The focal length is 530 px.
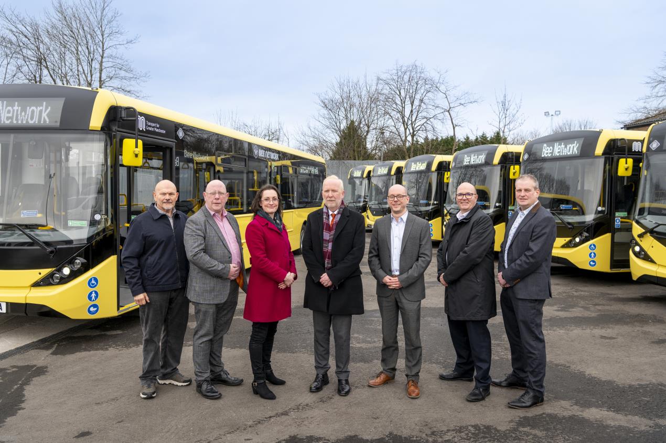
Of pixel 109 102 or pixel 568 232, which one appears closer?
pixel 109 102

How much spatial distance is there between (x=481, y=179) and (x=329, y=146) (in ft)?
79.3

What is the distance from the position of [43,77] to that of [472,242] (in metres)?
26.7

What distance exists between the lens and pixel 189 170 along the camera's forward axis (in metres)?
8.16

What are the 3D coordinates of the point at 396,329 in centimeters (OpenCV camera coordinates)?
(56, 95, 472)

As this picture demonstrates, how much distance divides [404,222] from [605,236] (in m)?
6.85

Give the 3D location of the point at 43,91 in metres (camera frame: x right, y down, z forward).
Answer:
(-3.28, -1.47, 6.03)

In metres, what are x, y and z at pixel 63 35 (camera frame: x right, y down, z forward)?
(-13.18, -9.11, 26.05)

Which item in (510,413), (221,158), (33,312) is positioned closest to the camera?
(510,413)

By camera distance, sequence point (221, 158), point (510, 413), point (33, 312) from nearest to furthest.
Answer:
1. point (510, 413)
2. point (33, 312)
3. point (221, 158)

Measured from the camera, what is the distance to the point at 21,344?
598 centimetres

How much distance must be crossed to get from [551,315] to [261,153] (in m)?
6.69

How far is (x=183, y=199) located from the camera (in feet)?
26.4

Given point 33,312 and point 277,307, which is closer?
point 277,307

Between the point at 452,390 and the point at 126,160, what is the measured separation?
416cm

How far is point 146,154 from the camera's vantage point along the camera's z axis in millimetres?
7215

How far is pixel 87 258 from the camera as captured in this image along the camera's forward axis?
5.78 m

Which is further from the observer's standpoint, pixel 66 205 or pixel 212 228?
pixel 66 205

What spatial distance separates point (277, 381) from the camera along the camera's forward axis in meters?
4.72

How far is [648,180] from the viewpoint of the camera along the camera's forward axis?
873 cm

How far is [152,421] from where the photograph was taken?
3.98 meters

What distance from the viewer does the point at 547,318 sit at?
738 centimetres

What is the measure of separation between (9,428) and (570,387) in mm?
4511
